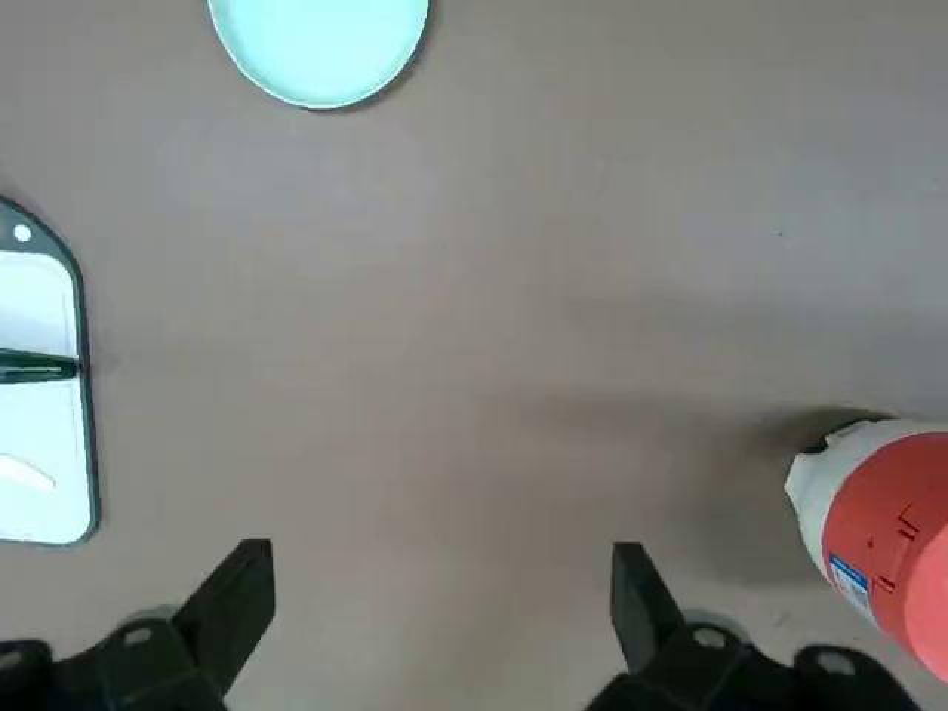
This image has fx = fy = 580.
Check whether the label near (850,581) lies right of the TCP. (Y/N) Y
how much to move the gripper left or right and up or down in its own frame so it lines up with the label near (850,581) 0.296 metres right / 0.155 metres down.
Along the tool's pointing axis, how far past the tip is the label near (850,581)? 0.276 metres forward.
